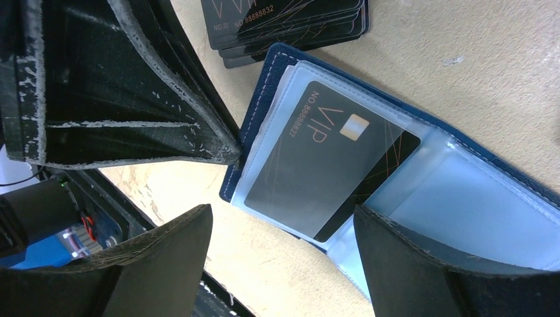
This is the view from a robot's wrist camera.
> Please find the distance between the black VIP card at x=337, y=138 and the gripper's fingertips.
49 millimeters.
